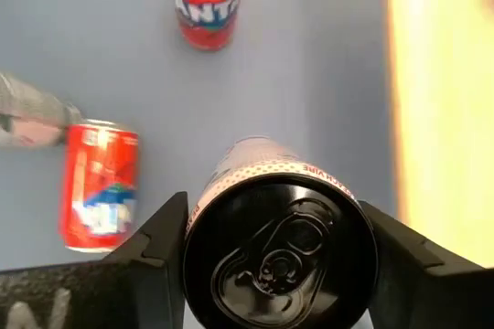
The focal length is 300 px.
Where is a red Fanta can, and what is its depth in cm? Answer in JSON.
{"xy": [206, 16], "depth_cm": 26.4}
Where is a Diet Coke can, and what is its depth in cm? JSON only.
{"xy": [8, 114], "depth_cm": 20.9}
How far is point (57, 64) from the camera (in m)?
0.329
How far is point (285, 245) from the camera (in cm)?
7.7
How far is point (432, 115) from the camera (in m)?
0.219
